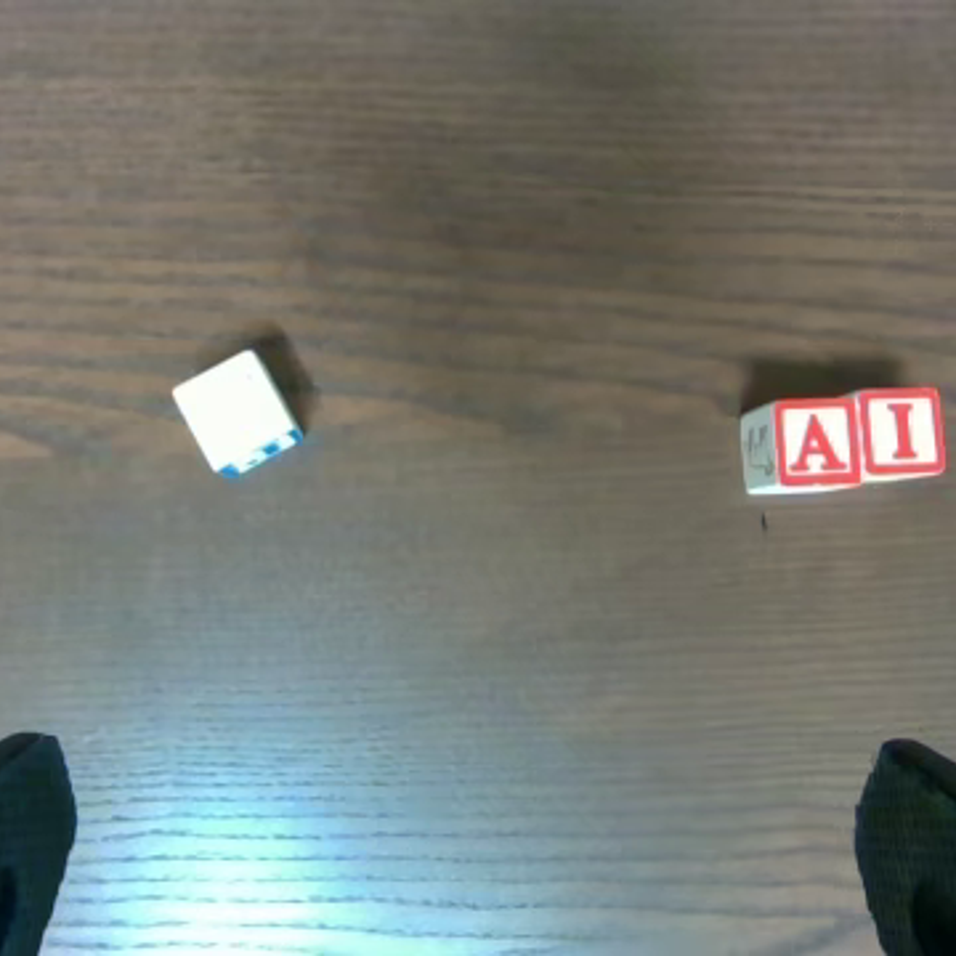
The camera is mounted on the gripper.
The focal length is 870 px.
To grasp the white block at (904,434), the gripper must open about 2.9 cm.
